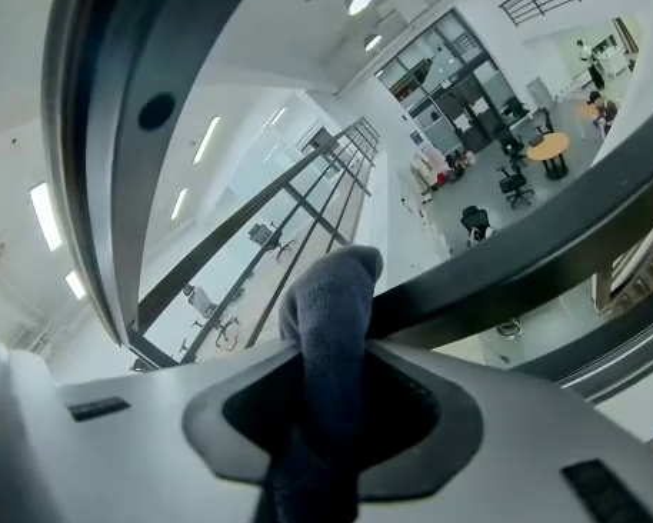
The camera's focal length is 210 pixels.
The distance from the camera to point x=367, y=86 is 20.9 feet.
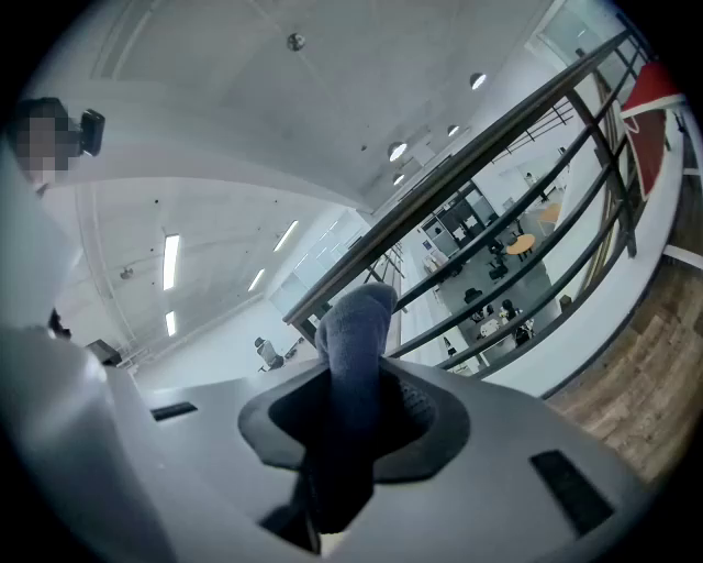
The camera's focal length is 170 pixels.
The distance from the camera to point x=394, y=230 is 1.8 feet.
